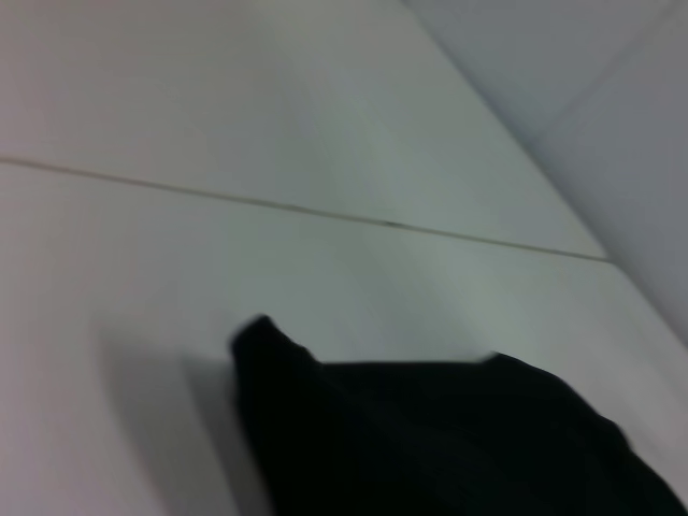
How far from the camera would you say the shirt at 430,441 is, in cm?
Roughly 33.4 centimetres
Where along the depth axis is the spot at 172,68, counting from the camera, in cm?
Roughly 46.3 centimetres
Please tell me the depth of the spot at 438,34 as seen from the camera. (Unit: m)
Roughly 1.077 metres
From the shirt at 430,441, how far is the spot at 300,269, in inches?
Roughly 5.0 inches
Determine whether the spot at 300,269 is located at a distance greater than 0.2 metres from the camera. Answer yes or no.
Yes
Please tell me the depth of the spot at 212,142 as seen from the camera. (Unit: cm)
Roughly 42.8 centimetres
